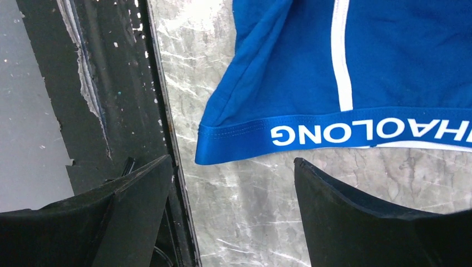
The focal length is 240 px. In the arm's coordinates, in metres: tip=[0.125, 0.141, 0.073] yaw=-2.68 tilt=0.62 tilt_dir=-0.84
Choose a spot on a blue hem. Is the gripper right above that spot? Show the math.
Blue hem: at (268, 136)
Spot straight below the gripper: (242, 143)
Offset right in the picture: about 0.017 m
Offset up in the picture: about 0.001 m
Picture right, in the arm's axes = (cos(yaw), sin(yaw)) = (cos(-2.68), sin(-2.68)) = (-0.895, -0.445)
Picture up, in the arm's axes = (-sin(yaw), cos(yaw)) = (0.445, -0.895)
Move = offset right * picture right + offset up * picture up = 0.017 * (-0.895, -0.445) + 0.001 * (0.445, -0.895) = (-0.015, -0.008) m
Target = tip + move = (0.125, 0.141) + (-0.015, -0.008) = (0.110, 0.133) m
Distance to move = sqrt((-0.015)^2 + (-0.008)^2) = 0.017 m
Lined up (within 0.02 m)? 0.017 < 0.02, so yes
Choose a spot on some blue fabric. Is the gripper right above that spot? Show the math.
Blue fabric: at (408, 35)
Spot straight below the gripper: (242, 143)
Offset right in the picture: about 0.111 m
Offset up in the picture: about 0.078 m
Picture right, in the arm's axes = (cos(yaw), sin(yaw)) = (cos(-2.68), sin(-2.68)) = (-0.895, -0.445)
Picture up, in the arm's axes = (-sin(yaw), cos(yaw)) = (0.445, -0.895)
Move = offset right * picture right + offset up * picture up = 0.111 * (-0.895, -0.445) + 0.078 * (0.445, -0.895) = (-0.065, -0.119) m
Target = tip + move = (0.125, 0.141) + (-0.065, -0.119) = (0.060, 0.022) m
Distance to move = sqrt((-0.065)^2 + (-0.119)^2) = 0.136 m
Lined up (within 0.02 m)? 0.136 >= 0.02, so no
